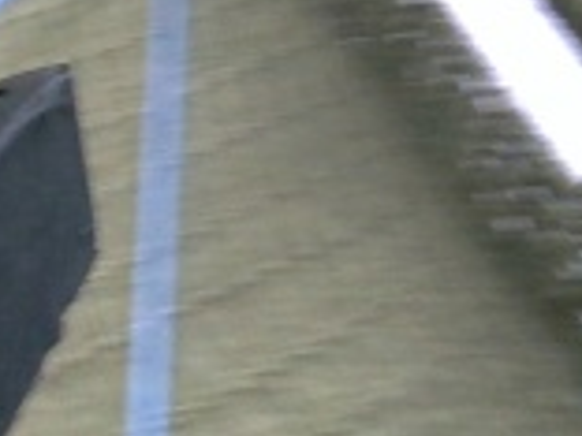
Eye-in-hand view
[INFO] far object the point at (524, 434) vs the basket wall at (512, 31): The basket wall at (512, 31).
[INFO] the point at (546, 57) to the basket wall at (512, 31) dist: 17 millimetres.
[INFO] the point at (162, 184) camera range: 259 millimetres.
[INFO] the point at (389, 270) distance from lens: 254 millimetres.
[INFO] camera depth of the point at (494, 113): 236 millimetres.
[INFO] the point at (35, 50) camera distance: 277 millimetres.
[INFO] nearer the camera, the point at (546, 57) or the point at (199, 430): The point at (199, 430).
